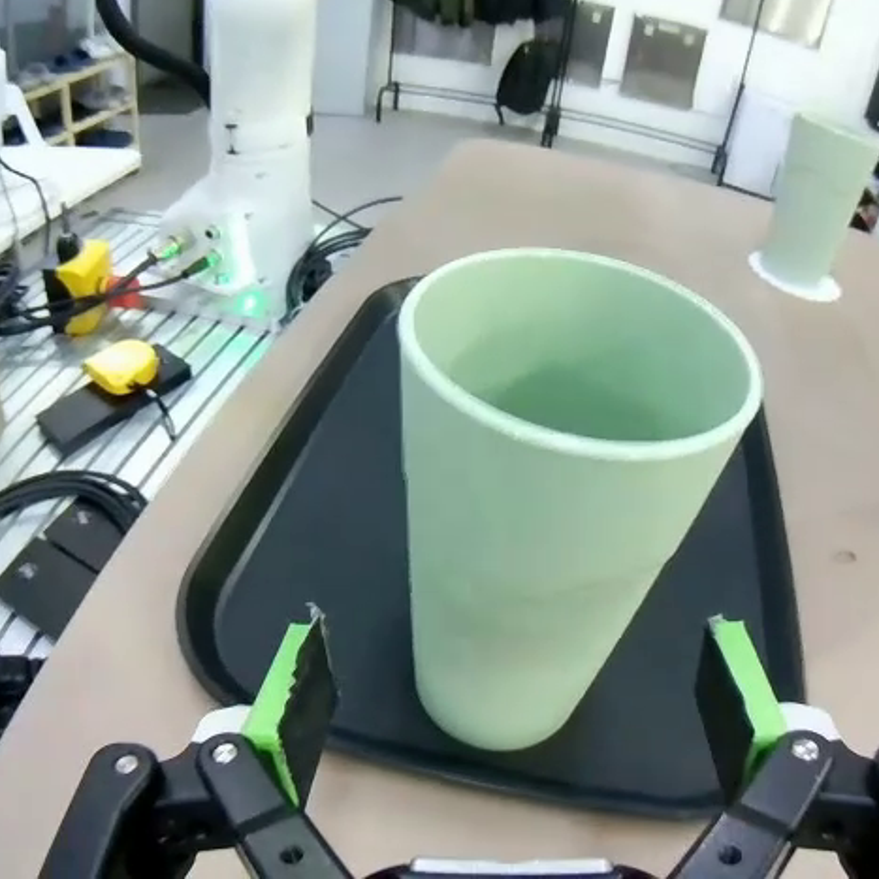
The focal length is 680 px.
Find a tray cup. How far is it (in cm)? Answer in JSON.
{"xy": [582, 394], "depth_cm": 21.3}
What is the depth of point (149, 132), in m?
3.264
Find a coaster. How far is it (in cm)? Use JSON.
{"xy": [825, 290], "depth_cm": 59.7}
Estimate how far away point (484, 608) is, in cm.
17.7
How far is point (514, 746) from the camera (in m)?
0.238
